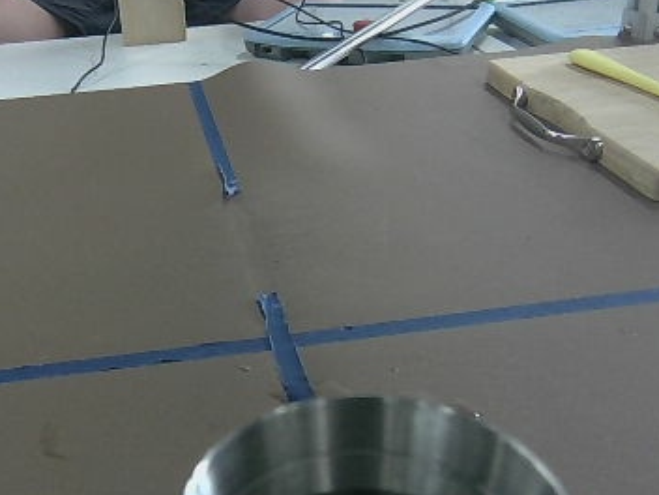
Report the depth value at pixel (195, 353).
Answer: 350 millimeters
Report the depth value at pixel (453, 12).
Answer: 1213 millimeters
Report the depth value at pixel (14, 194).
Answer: 506 millimeters
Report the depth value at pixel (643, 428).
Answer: 307 millimeters
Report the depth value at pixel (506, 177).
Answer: 512 millimeters
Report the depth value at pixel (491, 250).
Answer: 429 millimeters
